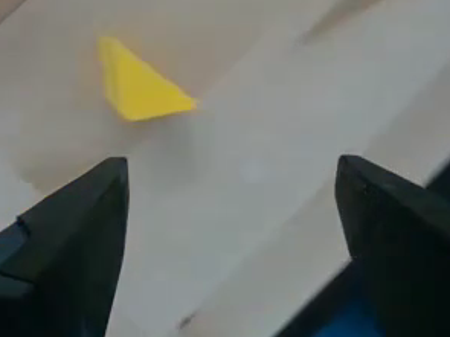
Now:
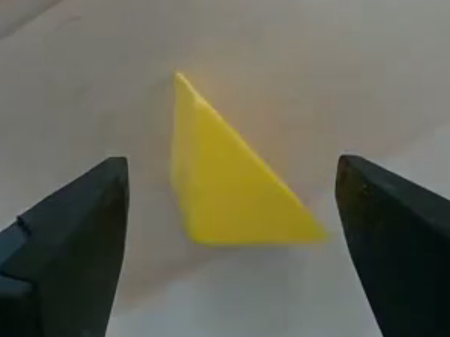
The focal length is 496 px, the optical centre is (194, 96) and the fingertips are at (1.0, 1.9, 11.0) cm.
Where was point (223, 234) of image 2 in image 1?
[143, 115]
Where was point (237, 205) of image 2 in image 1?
[148, 98]
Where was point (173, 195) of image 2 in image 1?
[109, 105]
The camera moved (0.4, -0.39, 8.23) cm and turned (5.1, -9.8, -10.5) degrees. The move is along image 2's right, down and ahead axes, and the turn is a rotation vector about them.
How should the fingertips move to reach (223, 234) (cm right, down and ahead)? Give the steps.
Same point in image 1: (143, 115)
Lens distortion: small
Without the rotation = (143, 115) rotated by (-5.1, 9.8, 10.5) degrees = (221, 157)
Disparity in y = 157 - 234 = -77 px
Pixels from centre = 157 - 96 = 61 px
Depth = (focal length * move down - pixels from centre * move ahead) / disparity = (496 * (-0.39) - 61 * 8.23) / (-77) = (-193.44 - 502.03) / (-77) = -695.47 / (-77) = 9.0 cm
Right of the camera = (x - centre x) * depth / focal length = (223 - 194) * 9.0 / 496 = 0.5 cm
Down from the camera = (y - centre y) * depth / focal length = (234 - 96) * 9.0 / 496 = 2.5 cm
From the fingertips = (right, down, depth) - fingertips = (0.5, 2.5, 9.0) - (1.0, 1.9, 11.0) = (-0.5, 0.6, -2.0) cm
Would closing now pinch that exact spot? yes
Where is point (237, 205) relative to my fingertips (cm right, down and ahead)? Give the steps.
Same point in image 1: (148, 98)
Lens distortion: small
Without the rotation = (148, 98) rotated by (-5.1, 9.8, 10.5) degrees = (229, 141)
Disparity in y = 141 - 205 = -64 px
Pixels from centre = 141 - 96 = 45 px
Depth = (focal length * move down - pixels from centre * move ahead) / disparity = (496 * (-0.39) - 45 * 8.23) / (-64) = (-193.44 - 370.35) / (-64) = -563.79 / (-64) = 8.8 cm
Right of the camera = (x - centre x) * depth / focal length = (237 - 194) * 8.8 / 496 = 0.8 cm
Down from the camera = (y - centre y) * depth / focal length = (205 - 96) * 8.8 / 496 = 1.9 cm
From the fingertips = (right, down, depth) - fingertips = (0.8, 1.9, 8.8) - (1.0, 1.9, 11.0) = (-0.2, 0.0, -2.2) cm
Would closing now pinch that exact spot? yes
